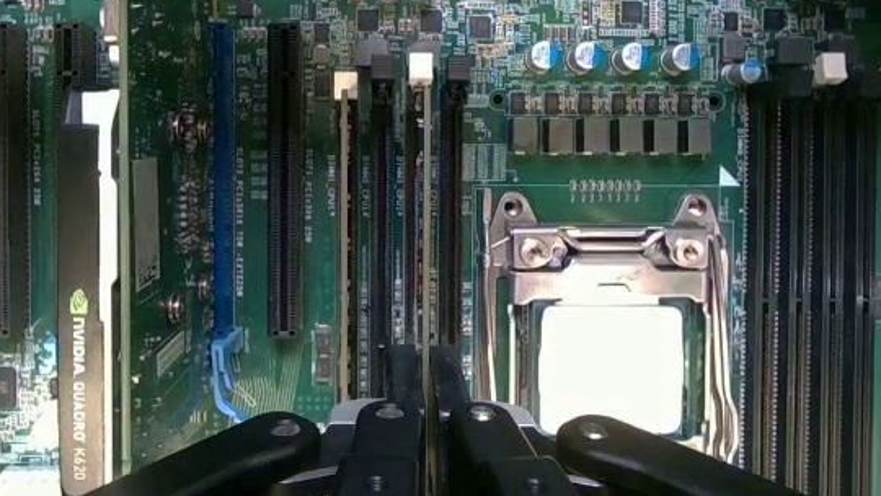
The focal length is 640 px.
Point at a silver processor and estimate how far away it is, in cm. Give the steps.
Pixel: (610, 364)
Edge pixels: (537, 368), (682, 368)
Size in pixels = 682 − 537 = 145 px
Real size ≈ 4.3 cm
Depth = focal length × real size ÷ size in pixels = 640 × 4.3 ÷ 145 = 19.0 cm
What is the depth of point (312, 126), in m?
0.192
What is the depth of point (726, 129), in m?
0.194
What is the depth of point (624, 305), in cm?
18.8
